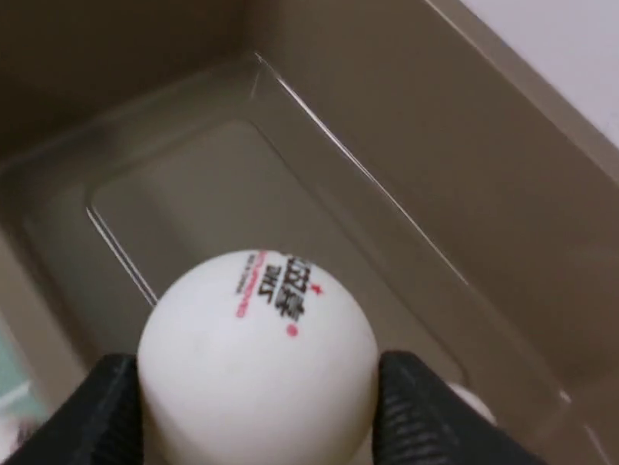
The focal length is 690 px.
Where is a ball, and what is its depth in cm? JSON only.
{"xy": [258, 352], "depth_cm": 10.1}
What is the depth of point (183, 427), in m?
0.10
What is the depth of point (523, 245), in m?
0.31
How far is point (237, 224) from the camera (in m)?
0.33
